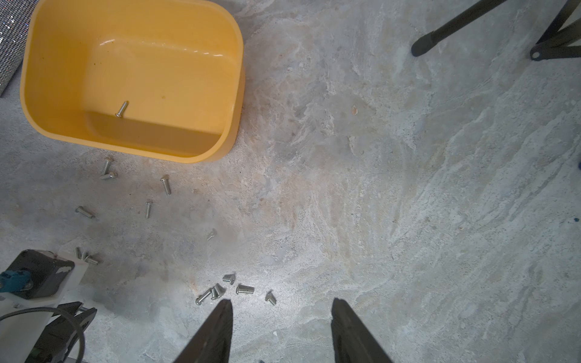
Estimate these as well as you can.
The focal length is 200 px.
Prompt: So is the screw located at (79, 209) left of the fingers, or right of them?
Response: Left

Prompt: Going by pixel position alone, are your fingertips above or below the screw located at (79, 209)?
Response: Below

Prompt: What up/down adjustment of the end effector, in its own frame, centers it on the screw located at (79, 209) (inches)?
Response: 2.6 in down

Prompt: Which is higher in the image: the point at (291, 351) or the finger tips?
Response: The finger tips

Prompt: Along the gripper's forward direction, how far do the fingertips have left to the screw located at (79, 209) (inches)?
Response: Around 7.5 in

